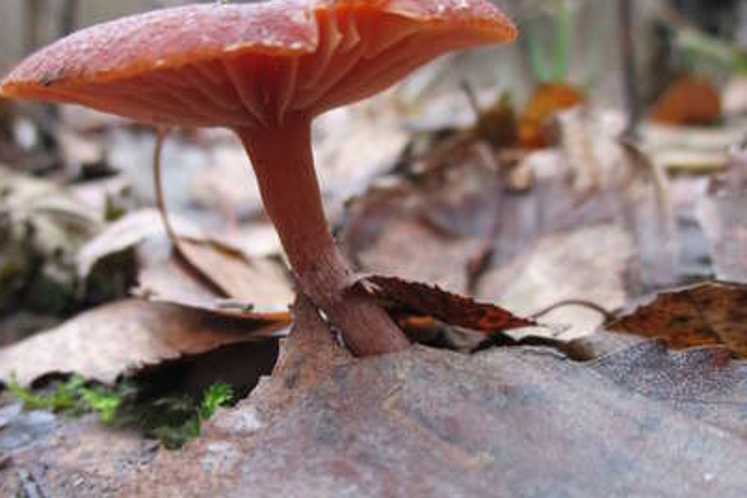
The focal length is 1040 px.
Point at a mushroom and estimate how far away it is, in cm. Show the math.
Position in the image: (272, 93)
Endpoints: (15, 67), (513, 38)
Size in pixels = √((513 − 15)² + (67 − 38)²) = 499 px
Actual size ≈ 4.4 cm
Depth = focal length × actual size / size in pixels = 1040 × 4.4 / 499 = 9.2 cm
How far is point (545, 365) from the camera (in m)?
0.089
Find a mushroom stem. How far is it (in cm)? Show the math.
Position in the image: (314, 236)
Endpoints: (261, 127), (372, 353)
Size in pixels = √((372 − 261)² + (353 − 127)²) = 252 px
Actual size ≈ 2.5 cm
Depth = focal length × actual size / size in pixels = 1040 × 2.5 / 252 = 10.3 cm
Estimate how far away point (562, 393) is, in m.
0.086
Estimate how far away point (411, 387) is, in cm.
8.7
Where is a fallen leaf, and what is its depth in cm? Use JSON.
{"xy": [119, 340], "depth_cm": 11.0}
